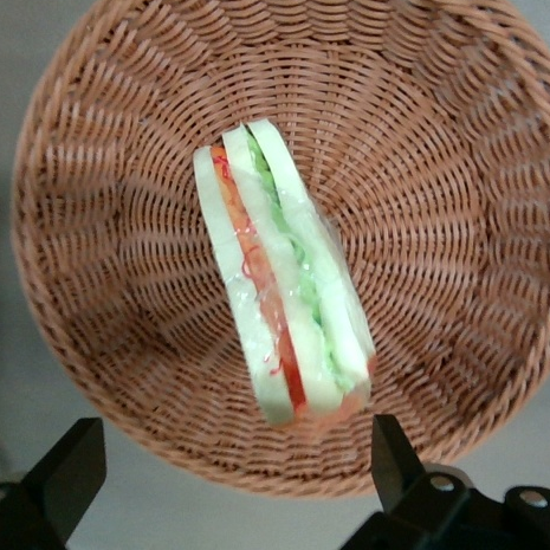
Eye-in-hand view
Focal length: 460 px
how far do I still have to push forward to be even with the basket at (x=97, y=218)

114 mm

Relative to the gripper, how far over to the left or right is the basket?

105 mm left

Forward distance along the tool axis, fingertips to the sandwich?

34 mm

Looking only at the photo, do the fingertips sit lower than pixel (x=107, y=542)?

no

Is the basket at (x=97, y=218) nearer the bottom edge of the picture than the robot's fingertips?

no

